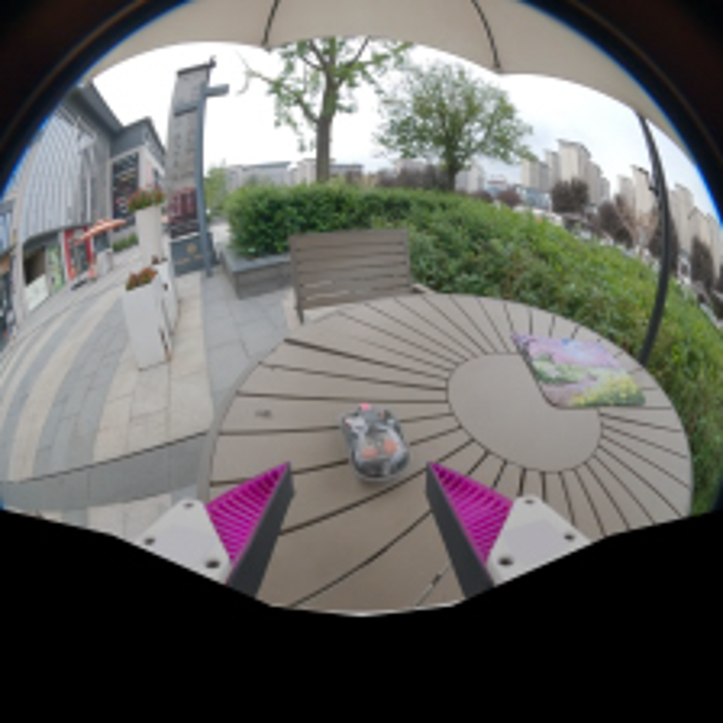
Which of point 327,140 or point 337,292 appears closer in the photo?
point 337,292

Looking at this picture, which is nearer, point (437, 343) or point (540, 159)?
point (437, 343)

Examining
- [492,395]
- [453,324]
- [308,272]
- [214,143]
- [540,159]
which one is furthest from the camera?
[540,159]

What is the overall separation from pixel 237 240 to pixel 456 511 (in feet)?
12.26

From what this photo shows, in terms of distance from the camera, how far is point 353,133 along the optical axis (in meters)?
4.24

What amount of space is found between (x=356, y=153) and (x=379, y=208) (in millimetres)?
2339

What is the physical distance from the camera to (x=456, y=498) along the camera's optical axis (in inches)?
4.53

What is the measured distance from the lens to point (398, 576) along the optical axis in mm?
169

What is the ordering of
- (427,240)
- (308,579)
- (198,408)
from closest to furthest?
(308,579) < (198,408) < (427,240)

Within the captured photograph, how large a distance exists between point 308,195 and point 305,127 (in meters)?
2.78

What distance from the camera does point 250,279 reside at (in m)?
2.91

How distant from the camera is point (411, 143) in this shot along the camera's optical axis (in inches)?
181.91

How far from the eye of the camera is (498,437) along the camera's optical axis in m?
0.29

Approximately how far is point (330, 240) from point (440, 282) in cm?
167.6

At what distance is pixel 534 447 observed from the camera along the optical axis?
0.28 m

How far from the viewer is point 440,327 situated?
0.54m

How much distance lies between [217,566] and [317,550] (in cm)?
15.8

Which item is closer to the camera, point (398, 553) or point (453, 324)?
point (398, 553)

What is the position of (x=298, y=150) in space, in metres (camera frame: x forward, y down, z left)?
(4.234, -4.082, 1.230)

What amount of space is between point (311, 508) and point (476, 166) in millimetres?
6828

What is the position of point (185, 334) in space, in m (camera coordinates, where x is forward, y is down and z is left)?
(2.292, -0.249, 1.670)

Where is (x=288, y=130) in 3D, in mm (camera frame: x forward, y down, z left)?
(3940, -4464, 1420)

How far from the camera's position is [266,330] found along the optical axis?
2.29 m
